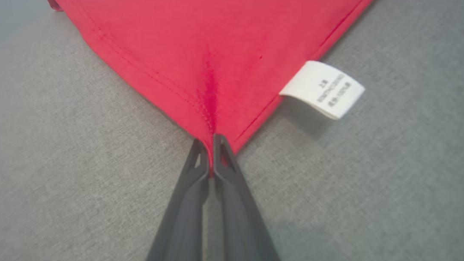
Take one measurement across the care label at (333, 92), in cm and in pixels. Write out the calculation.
Real span ≈ 3.1 cm
Endpoints: (295, 75), (355, 103)
Span in the image = √((355 - 295)² + (103 - 75)²) = 66 px
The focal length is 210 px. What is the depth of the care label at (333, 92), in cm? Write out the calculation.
Depth = focal length × real span / span in the image = 210 × 3.1 / 66 = 9.9 cm
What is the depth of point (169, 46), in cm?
15.4
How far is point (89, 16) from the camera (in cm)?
18.8
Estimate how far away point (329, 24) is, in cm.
13.6
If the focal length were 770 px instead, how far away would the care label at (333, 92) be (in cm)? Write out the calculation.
Depth = focal length × real span / span in the image = 770 × 3.1 / 66 = 36.2 cm
